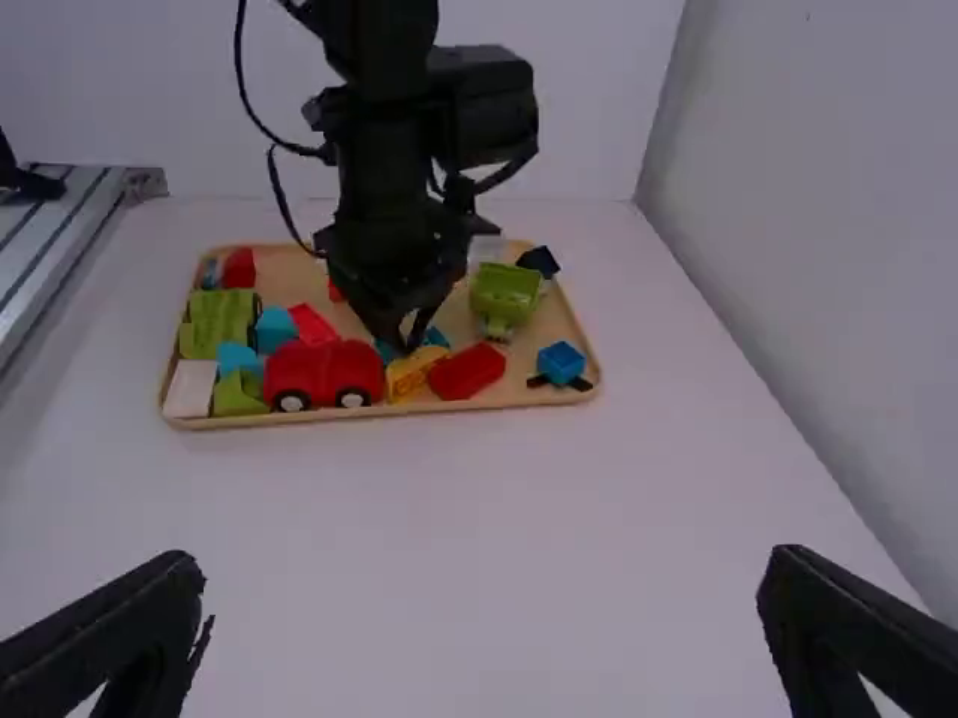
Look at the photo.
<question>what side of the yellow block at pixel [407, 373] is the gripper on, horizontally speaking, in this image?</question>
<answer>right</answer>
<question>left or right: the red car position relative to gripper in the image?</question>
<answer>left</answer>
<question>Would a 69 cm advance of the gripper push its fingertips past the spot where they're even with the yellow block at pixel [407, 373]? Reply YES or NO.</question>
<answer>YES</answer>
